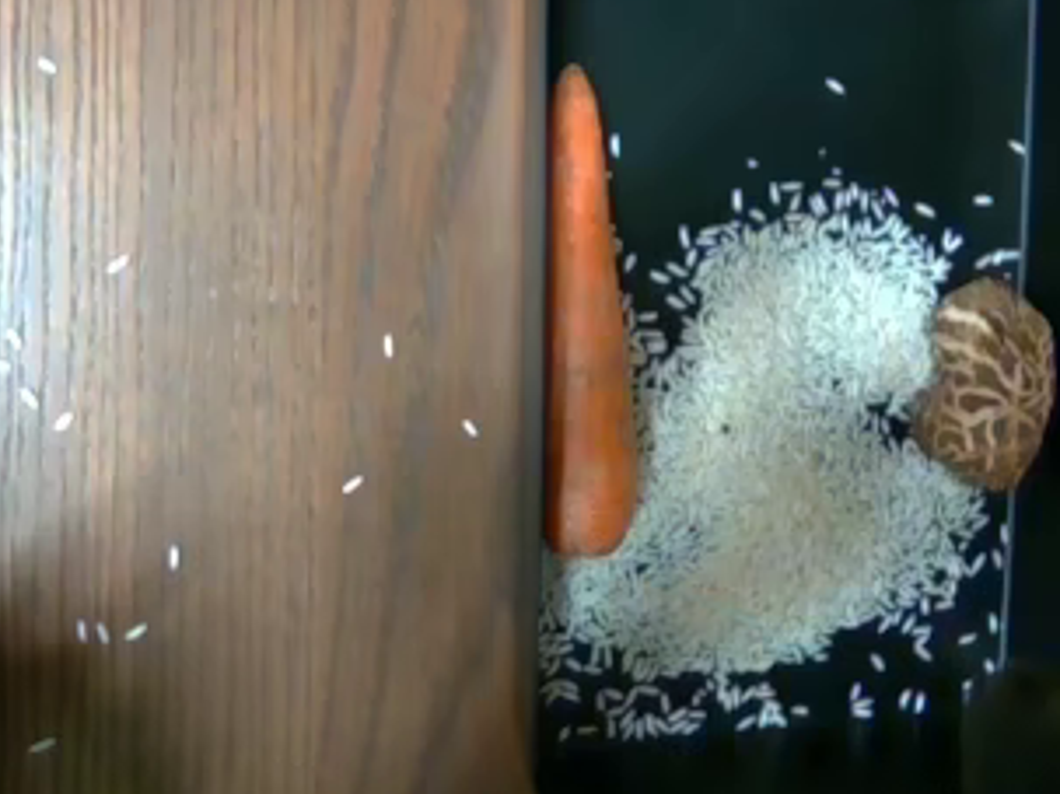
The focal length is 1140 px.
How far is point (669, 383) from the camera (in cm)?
33.8
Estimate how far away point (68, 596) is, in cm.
31.1
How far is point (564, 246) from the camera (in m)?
0.310
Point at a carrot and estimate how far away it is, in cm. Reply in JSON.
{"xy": [592, 414], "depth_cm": 30.9}
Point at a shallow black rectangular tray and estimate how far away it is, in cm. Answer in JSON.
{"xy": [974, 12], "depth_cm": 35.1}
